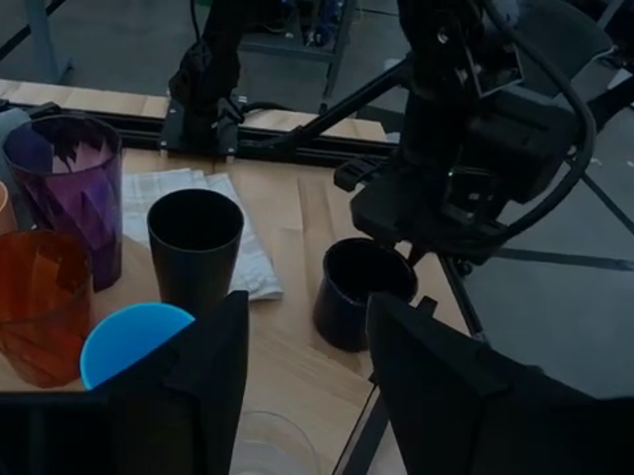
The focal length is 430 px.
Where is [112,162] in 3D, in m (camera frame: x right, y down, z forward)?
(-0.169, -0.062, 0.340)

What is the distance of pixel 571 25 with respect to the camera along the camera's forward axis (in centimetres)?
126.1

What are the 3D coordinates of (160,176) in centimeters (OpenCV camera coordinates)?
(-22.9, -9.0, 60.7)

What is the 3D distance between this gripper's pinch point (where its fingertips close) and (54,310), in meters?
0.247

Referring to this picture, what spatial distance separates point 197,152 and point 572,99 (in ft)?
1.709

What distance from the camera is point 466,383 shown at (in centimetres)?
6.6

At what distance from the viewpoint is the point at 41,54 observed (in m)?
2.245

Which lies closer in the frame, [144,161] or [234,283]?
[234,283]

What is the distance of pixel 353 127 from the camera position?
0.872 meters

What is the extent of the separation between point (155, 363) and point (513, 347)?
6.214ft

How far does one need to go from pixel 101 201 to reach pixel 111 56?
3081mm

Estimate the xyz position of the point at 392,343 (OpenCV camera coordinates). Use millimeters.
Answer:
(16, 22, 91)

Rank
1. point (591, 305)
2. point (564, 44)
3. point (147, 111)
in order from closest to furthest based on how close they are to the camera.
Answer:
1. point (147, 111)
2. point (564, 44)
3. point (591, 305)

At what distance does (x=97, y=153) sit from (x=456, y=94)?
1.049ft

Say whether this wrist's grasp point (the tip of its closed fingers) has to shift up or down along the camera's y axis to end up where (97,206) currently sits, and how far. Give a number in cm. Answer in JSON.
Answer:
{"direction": "up", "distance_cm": 4.7}

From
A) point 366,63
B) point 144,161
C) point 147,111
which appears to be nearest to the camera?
point 144,161

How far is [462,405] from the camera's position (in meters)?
0.067

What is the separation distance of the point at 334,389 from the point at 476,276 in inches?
68.46

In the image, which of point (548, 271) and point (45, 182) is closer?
point (45, 182)

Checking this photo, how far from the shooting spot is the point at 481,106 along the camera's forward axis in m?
0.347

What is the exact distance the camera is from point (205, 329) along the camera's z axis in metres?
0.079

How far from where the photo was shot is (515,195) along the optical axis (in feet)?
1.178

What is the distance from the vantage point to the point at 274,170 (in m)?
0.712

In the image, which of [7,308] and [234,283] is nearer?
[7,308]

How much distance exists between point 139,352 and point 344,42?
94.60 inches

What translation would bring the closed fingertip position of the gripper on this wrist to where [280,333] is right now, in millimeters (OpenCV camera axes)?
(-38, 78, 326)

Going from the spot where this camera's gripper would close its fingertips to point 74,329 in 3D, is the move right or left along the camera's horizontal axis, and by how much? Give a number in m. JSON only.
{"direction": "left", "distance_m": 0.184}
